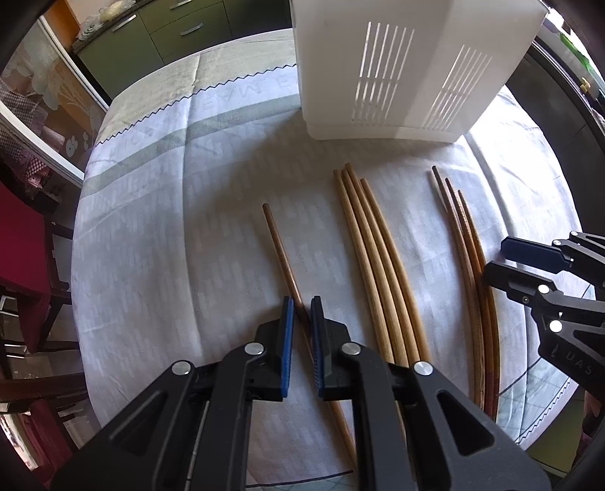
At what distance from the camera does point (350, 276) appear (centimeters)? around 13.4 centimeters
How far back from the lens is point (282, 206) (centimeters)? around 14.6 centimeters
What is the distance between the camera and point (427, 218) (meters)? around 0.140 meters
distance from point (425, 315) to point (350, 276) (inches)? around 2.2 inches
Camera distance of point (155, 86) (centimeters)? around 19.8 centimeters
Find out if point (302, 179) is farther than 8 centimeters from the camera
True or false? true
